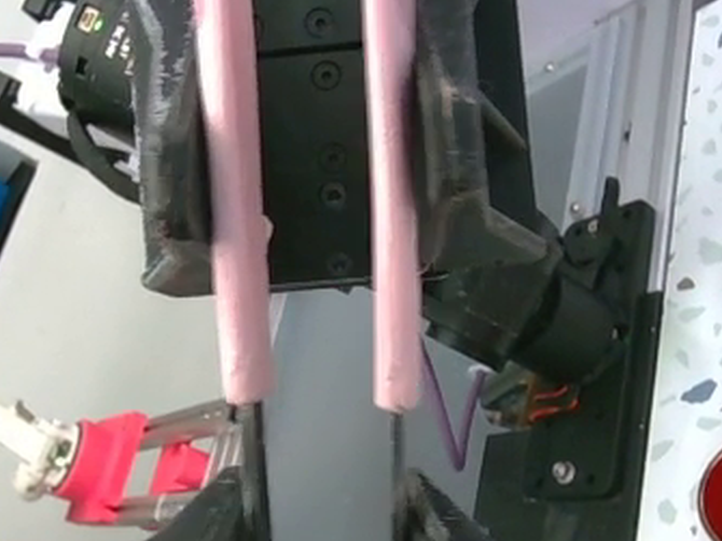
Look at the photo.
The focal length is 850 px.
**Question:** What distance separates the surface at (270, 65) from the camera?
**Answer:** Close to 18.5 centimetres.

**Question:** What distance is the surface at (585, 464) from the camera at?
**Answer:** It's 50.0 centimetres away.

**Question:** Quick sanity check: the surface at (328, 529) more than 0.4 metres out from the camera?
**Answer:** yes

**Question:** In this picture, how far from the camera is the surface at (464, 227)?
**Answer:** Estimated at 12.3 centimetres.

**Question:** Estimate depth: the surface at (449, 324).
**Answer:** Somewhere near 46.1 centimetres.

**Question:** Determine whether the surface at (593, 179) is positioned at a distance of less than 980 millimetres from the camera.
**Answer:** yes

